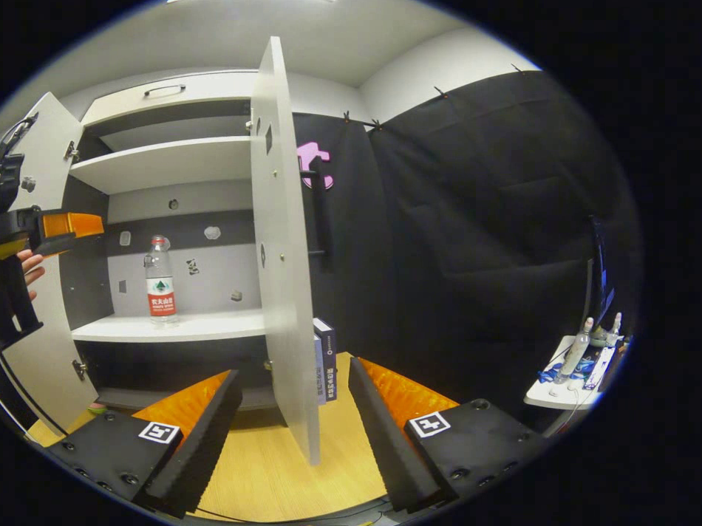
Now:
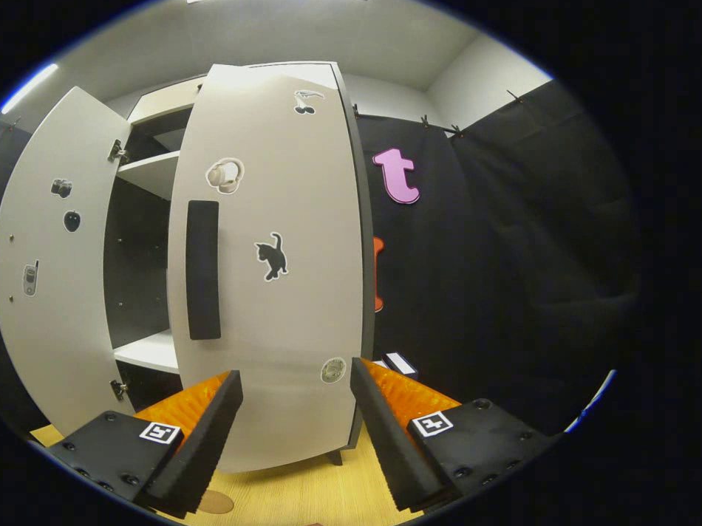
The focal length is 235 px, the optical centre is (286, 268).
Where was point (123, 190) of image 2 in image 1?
[73, 185]
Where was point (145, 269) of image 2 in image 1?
[91, 257]
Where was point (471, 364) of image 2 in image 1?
[397, 330]
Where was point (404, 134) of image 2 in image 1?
[324, 128]
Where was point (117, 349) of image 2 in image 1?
[75, 330]
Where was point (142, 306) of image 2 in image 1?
[89, 291]
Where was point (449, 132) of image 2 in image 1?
[369, 126]
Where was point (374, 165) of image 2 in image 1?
hidden
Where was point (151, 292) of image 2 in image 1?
[96, 278]
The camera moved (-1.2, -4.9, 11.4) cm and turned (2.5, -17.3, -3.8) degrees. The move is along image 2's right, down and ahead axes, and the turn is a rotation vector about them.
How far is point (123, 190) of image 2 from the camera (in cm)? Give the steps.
Match in image 1: (73, 185)
Lens distortion: too large to triangulate
Depth by eye ≈ 45.3 cm
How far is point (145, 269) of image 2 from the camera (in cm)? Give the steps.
Match in image 1: (91, 257)
Lens distortion: too large to triangulate
Depth by eye ≈ 58.6 cm
